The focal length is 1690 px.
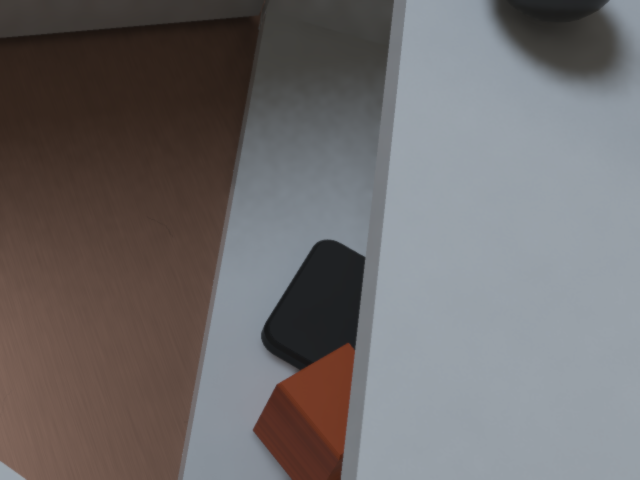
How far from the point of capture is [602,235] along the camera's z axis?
1.461 feet

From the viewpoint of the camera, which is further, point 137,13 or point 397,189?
point 137,13

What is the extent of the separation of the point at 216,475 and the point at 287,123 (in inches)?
7.75

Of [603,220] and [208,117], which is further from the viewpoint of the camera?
[208,117]

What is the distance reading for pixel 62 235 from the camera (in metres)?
0.746

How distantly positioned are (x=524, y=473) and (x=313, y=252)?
36.7 centimetres

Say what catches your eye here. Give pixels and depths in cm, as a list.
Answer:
- block (310, 418): 66.3 cm

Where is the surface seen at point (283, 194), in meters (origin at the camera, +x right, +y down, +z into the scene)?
(-0.017, -0.021, 0.779)

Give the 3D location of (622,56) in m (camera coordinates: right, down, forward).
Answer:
(0.088, -0.053, 0.490)

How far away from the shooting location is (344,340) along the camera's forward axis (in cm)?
73.0

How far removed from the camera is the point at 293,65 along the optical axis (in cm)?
82.9

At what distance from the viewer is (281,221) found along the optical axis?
2.523ft

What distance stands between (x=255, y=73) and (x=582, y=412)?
438mm

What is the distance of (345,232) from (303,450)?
13.6cm

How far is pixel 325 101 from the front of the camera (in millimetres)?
821

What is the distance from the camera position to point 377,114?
826 millimetres

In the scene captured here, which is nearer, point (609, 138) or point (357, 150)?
point (609, 138)

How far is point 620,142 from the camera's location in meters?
0.468
